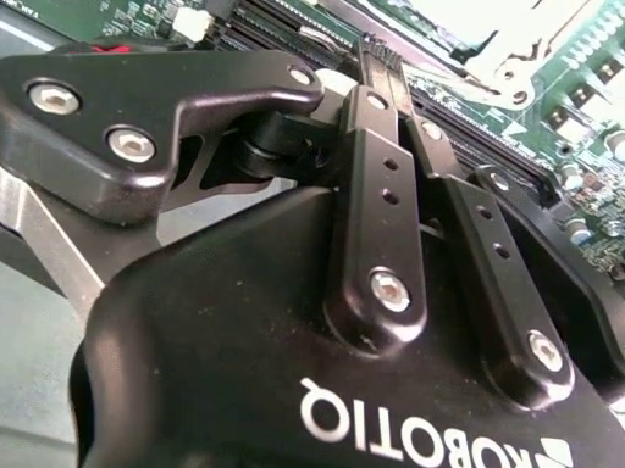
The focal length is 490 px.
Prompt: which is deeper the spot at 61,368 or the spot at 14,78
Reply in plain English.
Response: The more distant is the spot at 61,368.

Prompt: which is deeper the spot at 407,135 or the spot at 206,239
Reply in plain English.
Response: The more distant is the spot at 407,135.

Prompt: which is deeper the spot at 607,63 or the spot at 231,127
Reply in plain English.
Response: The more distant is the spot at 607,63.

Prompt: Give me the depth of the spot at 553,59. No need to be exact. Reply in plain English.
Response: The camera is 0.16 m from the spot at 553,59.

